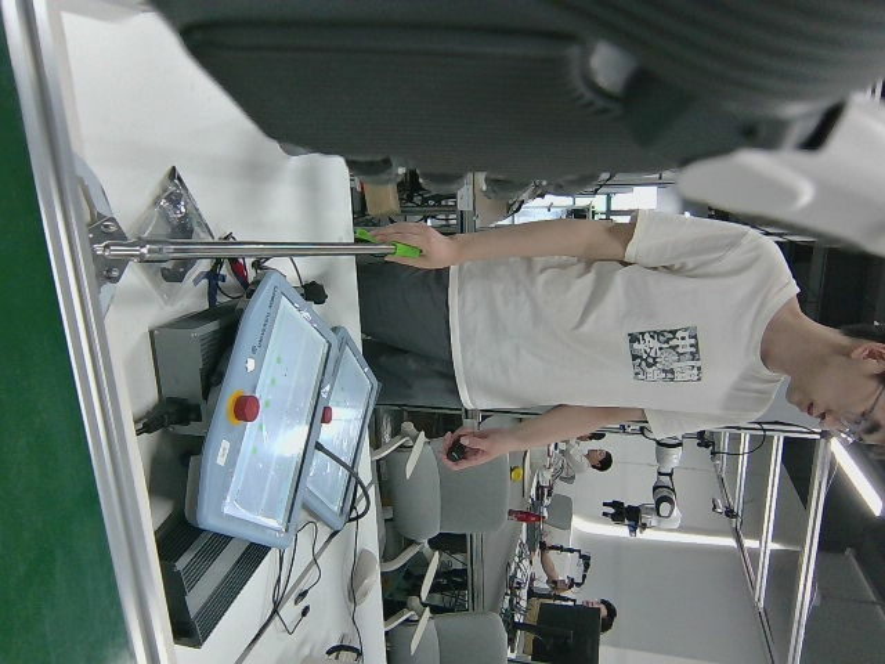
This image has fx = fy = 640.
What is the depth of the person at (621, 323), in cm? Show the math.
Actual span: about 38.0 cm
Edges: (617, 222), (626, 420)
Span in pixels = sqrt((626 - 617)^2 + (420 - 222)^2) = 198 px
Depth = focal length * actual span / span in pixels = 640 * 38.0 / 198 = 122.8 cm
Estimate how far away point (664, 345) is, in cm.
108.6
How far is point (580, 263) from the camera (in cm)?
114.4
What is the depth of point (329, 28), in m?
0.076
